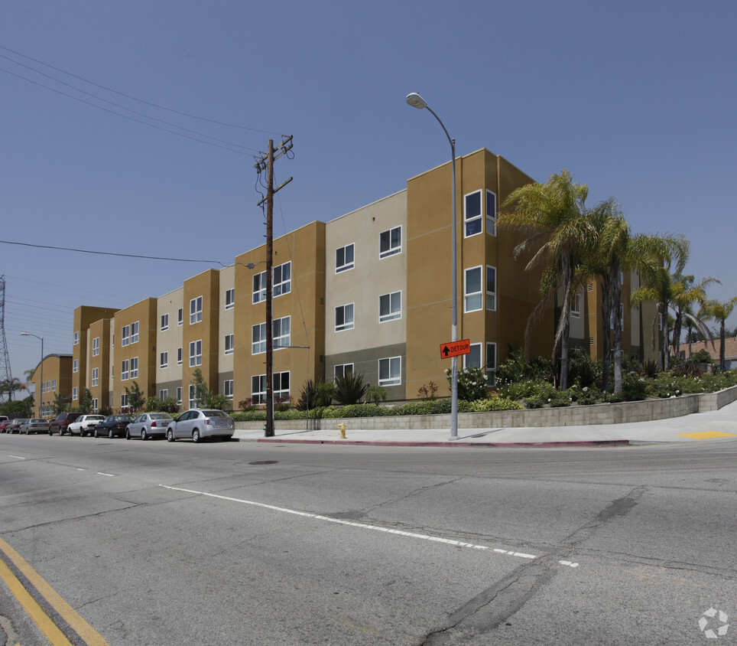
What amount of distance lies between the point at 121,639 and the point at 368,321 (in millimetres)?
25634

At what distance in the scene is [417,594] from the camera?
15.7ft

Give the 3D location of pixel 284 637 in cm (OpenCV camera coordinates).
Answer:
(-60, 225, 412)

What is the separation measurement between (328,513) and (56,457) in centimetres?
1611

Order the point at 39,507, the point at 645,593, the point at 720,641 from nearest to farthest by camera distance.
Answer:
the point at 720,641 < the point at 645,593 < the point at 39,507

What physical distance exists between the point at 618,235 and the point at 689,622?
1871cm

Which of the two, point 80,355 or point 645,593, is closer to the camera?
point 645,593

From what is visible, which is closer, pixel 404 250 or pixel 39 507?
pixel 39 507

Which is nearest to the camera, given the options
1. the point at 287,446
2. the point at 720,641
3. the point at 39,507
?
the point at 720,641

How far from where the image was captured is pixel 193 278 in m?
46.7

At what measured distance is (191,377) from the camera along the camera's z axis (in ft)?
149

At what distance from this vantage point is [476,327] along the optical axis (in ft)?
79.0

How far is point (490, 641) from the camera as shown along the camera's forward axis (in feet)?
12.8

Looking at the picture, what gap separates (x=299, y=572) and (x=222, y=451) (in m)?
14.9

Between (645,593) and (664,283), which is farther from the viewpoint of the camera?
(664,283)

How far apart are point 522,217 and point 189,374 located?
31516 millimetres

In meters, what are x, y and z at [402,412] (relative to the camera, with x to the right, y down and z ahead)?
(1.42, 3.73, 24.14)

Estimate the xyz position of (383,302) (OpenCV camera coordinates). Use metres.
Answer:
(0.75, -1.02, 29.06)

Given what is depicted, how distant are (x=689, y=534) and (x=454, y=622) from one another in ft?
10.6

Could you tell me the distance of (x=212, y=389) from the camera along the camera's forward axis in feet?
140

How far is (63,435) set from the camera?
42750 mm

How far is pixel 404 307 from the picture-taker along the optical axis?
1097 inches

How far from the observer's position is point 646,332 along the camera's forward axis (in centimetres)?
4162
